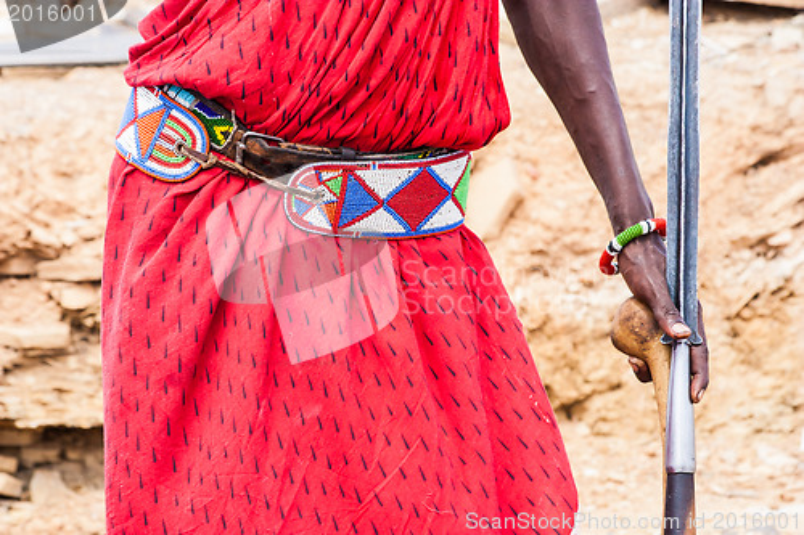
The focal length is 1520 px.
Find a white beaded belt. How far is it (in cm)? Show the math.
Position in the image: (381, 196)
Endpoints: (285, 204), (467, 190)
Span in the image = √((467 − 285)² + (204 − 190)²) = 183 px
Real span ≈ 17.7 cm
Distance from the camera = focal length × real span ÷ span in the image = 1520 × 17.7 ÷ 183 = 147.0 cm
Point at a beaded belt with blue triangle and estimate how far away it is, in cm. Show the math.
Position in the image: (303, 169)
Endpoints: (123, 124), (463, 214)
Span in the image = √((463 − 123)² + (214 − 124)²) = 352 px
Real span ≈ 34.0 cm
Distance from the camera = focal length × real span ÷ span in the image = 1520 × 34.0 ÷ 352 = 146.8 cm
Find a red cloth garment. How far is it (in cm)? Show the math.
Position in the image: (322, 412)
Endpoints: (103, 328), (566, 460)
Span in the image = √((566 − 103)² + (460 − 328)²) = 481 px
Real span ≈ 45.2 cm
Distance from the camera = focal length × real span ÷ span in the image = 1520 × 45.2 ÷ 481 = 142.8 cm
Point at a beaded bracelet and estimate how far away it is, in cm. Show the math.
Position in the image: (626, 240)
Endpoints: (600, 264), (663, 219)
Span in the image = √((663 − 600)² + (264 − 219)²) = 77 px
Real span ≈ 7.7 cm
Distance from the camera = focal length × real span ÷ span in the image = 1520 × 7.7 ÷ 77 = 152.0 cm
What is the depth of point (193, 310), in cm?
142.2
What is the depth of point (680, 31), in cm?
145.5
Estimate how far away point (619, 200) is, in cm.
153.9
